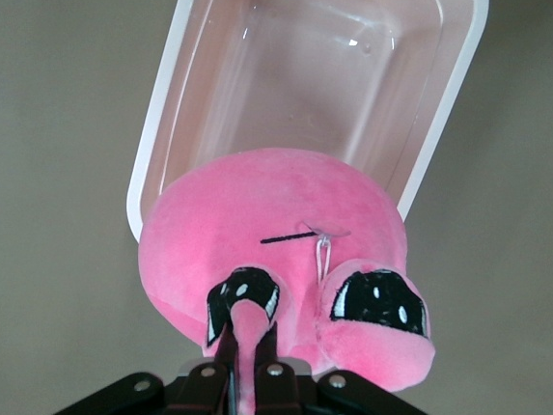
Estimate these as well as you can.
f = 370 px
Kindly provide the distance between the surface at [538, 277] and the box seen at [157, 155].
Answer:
499 mm
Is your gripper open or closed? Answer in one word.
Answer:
Closed
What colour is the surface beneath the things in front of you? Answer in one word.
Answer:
Grey
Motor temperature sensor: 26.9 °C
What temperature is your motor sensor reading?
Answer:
My motor temperature sensor reads 26.9 °C.
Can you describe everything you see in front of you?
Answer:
A pink plush toy with black and white patches is held between black gripper fingers at the bottom of the view. Behind it is an empty pinkish plastic bin with a white rim. Both are seen against a plain grey surface.
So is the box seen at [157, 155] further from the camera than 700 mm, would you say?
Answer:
No
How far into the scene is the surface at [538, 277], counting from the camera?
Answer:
491 mm
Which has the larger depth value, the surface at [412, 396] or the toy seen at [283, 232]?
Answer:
The surface at [412, 396]
